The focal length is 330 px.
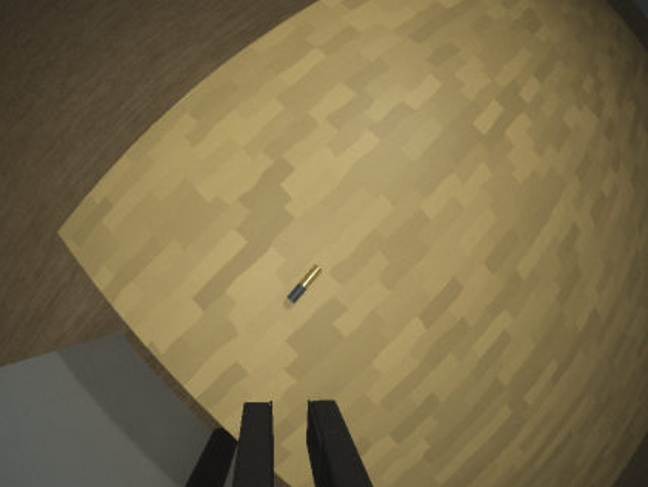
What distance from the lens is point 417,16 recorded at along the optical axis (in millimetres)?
395

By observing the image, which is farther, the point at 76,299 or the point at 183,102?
the point at 76,299

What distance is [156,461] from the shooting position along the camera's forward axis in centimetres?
53.6

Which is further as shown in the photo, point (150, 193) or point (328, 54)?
point (328, 54)

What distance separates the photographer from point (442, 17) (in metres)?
0.401

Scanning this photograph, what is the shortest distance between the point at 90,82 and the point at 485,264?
1.392 metres

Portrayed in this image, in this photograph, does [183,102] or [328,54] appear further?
[328,54]

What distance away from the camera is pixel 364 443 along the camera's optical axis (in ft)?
1.045

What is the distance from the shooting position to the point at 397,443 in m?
0.323

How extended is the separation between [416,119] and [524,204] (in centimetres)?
17.6

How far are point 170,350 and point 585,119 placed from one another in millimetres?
718

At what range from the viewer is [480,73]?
39.4cm

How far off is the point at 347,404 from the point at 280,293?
0.141 m

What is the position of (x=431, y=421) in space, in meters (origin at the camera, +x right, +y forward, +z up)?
(0.135, 0.330, -0.201)

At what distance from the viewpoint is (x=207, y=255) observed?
323 millimetres

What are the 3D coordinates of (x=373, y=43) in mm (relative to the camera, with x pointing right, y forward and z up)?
(75, 378, 263)

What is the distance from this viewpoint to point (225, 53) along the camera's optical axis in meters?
1.001
